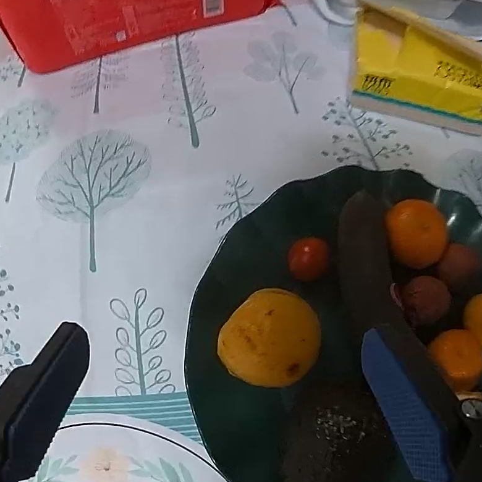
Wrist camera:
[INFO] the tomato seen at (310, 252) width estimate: 2.5 cm
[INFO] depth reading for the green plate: 19.1 cm
